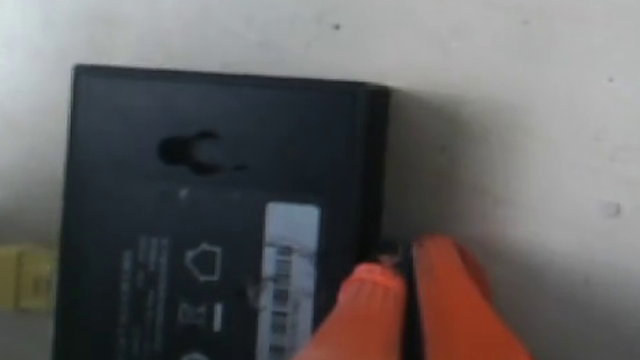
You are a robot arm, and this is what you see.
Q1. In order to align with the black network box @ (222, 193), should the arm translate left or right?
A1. left

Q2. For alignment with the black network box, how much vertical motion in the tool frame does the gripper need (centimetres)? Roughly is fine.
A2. up: 2 centimetres

